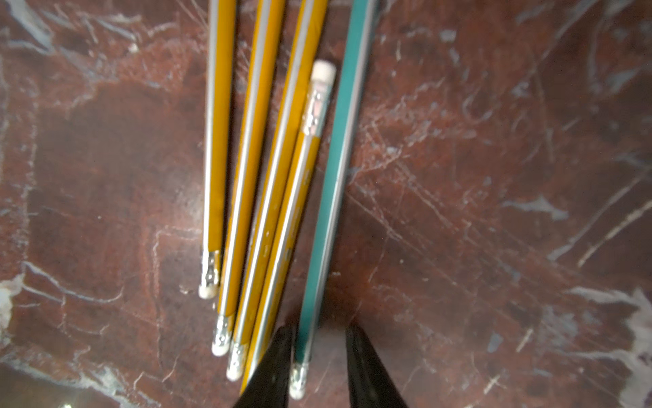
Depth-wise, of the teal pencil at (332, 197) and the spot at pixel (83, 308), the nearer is the teal pencil at (332, 197).
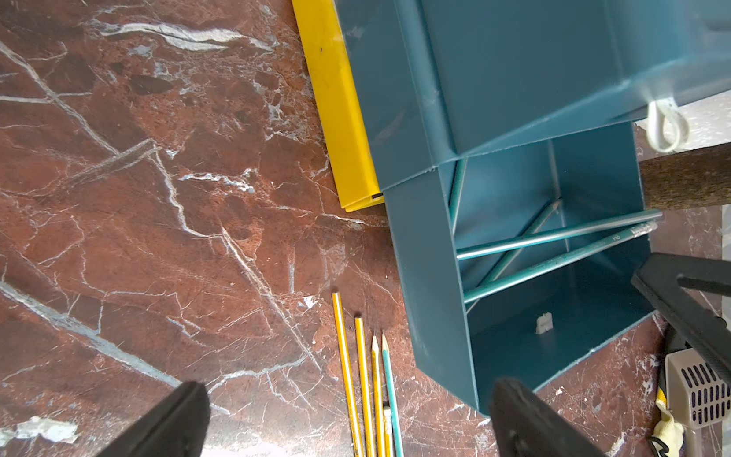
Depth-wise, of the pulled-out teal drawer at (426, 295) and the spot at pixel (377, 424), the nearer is the pulled-out teal drawer at (426, 295).
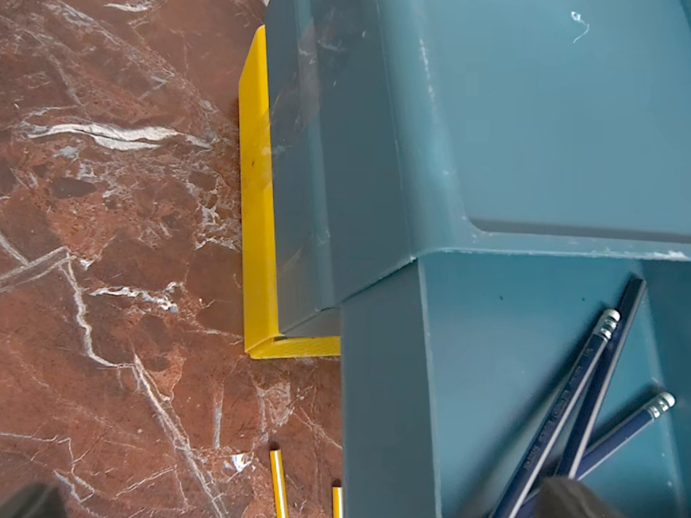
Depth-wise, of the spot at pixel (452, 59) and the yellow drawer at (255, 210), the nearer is the spot at pixel (452, 59).
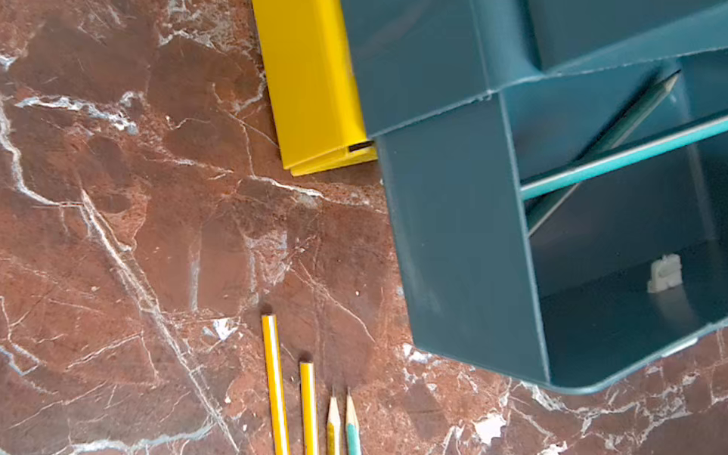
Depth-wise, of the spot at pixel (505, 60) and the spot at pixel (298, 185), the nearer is the spot at pixel (505, 60).
